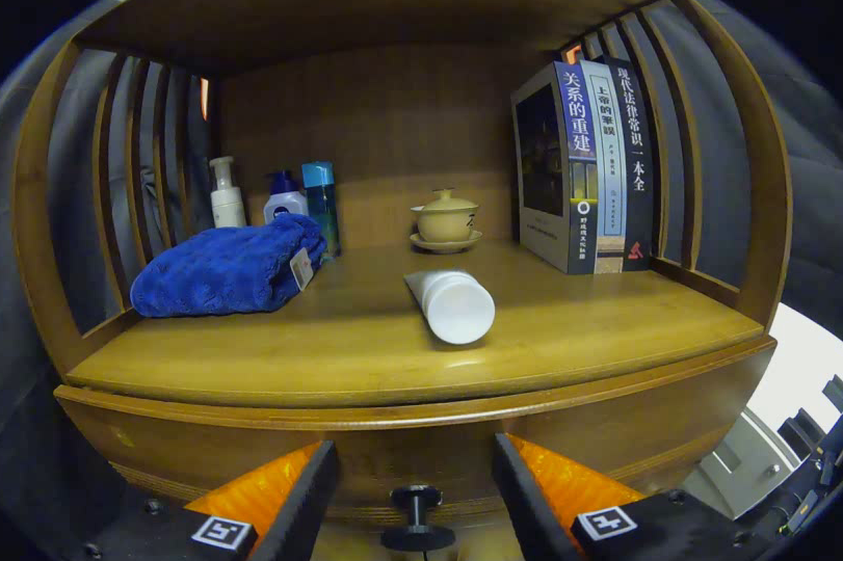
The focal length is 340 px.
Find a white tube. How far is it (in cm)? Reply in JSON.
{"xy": [452, 304], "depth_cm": 18.0}
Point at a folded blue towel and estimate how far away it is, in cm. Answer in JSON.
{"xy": [226, 279], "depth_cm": 24.6}
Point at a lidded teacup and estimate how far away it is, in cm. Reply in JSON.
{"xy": [447, 219], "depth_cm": 38.5}
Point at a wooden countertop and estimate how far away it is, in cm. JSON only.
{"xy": [361, 351], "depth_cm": 18.8}
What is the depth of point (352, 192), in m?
0.465
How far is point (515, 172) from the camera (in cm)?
44.9
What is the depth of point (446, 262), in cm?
37.0
